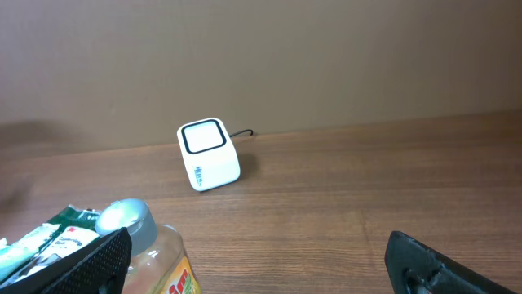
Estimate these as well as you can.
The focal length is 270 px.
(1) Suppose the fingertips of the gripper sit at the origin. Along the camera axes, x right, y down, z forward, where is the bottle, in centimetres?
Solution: [-6.3, 4.7, 7.4]
